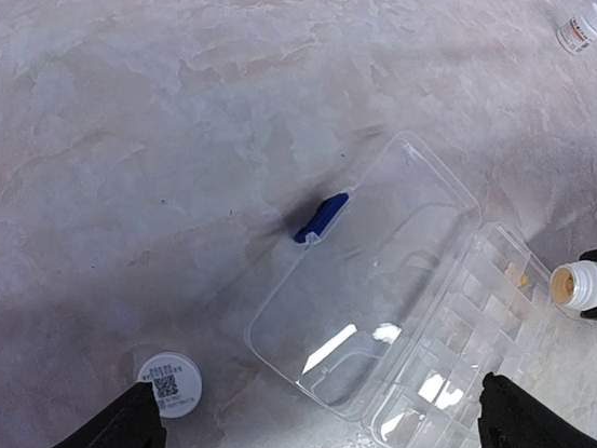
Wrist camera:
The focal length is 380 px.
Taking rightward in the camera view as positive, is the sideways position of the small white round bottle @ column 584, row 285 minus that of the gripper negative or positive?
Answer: Positive
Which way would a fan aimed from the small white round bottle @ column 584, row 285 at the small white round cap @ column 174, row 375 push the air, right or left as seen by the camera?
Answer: Left
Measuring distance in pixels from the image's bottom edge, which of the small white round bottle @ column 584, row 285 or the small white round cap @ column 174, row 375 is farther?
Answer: The small white round bottle
